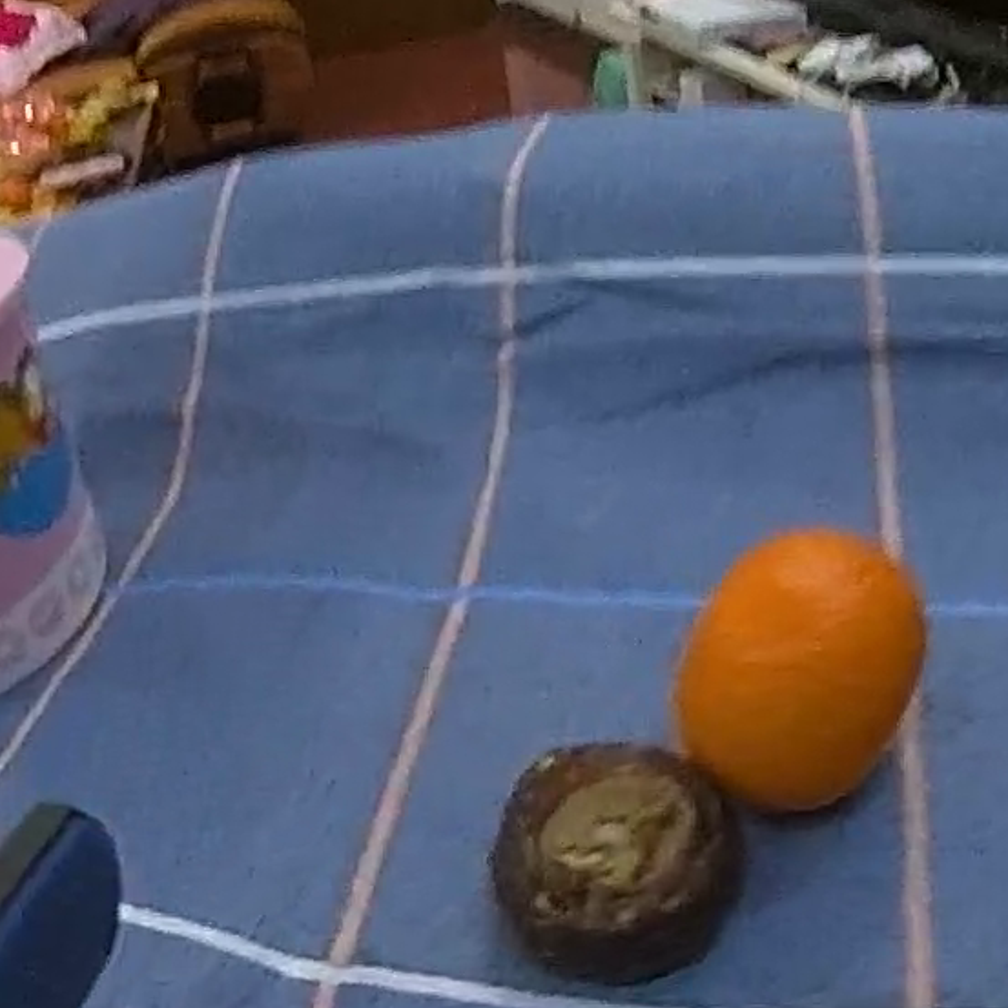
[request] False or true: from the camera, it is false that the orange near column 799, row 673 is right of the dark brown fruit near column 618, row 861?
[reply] False
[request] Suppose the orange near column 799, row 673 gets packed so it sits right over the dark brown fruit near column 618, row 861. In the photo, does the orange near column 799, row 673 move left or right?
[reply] Left
